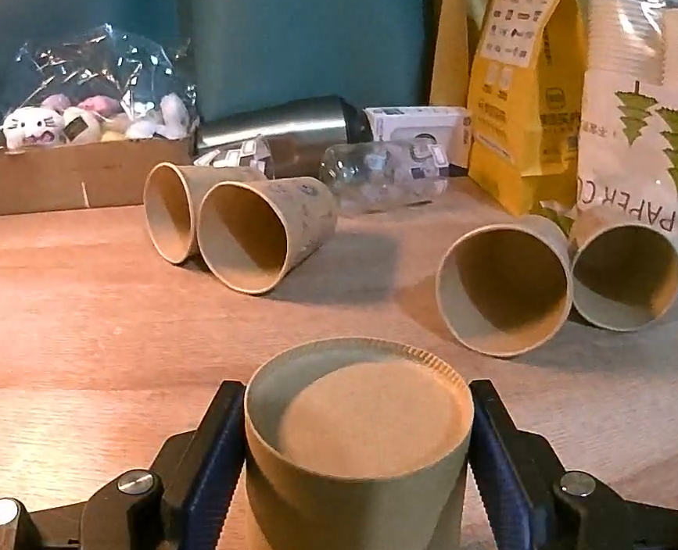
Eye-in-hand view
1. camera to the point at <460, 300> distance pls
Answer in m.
0.273 m
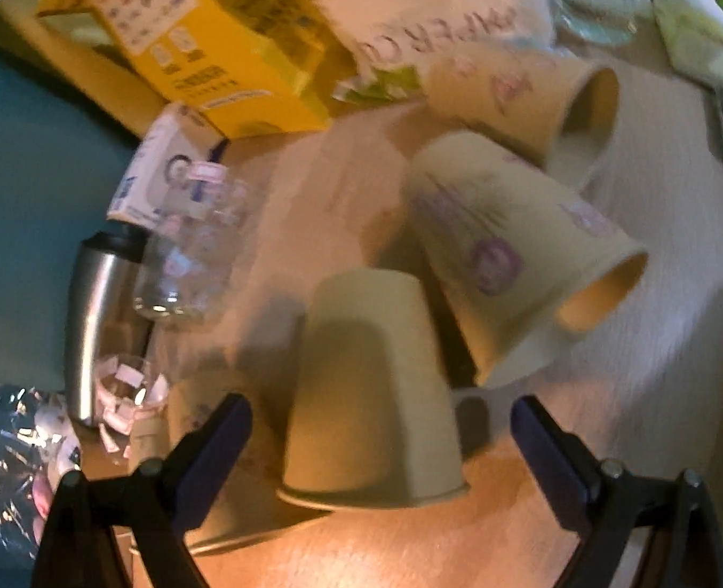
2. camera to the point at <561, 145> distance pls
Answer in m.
0.141 m
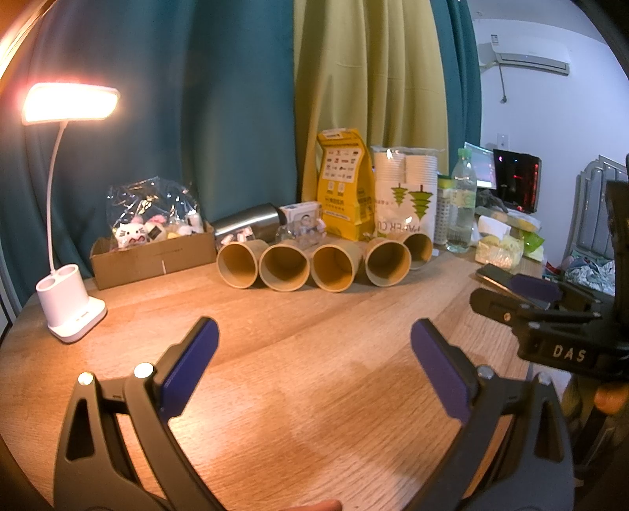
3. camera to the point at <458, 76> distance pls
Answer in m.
0.855 m
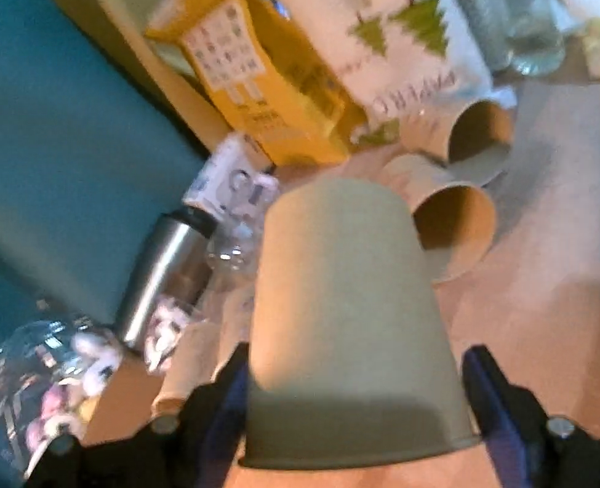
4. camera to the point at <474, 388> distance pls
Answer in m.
0.089 m
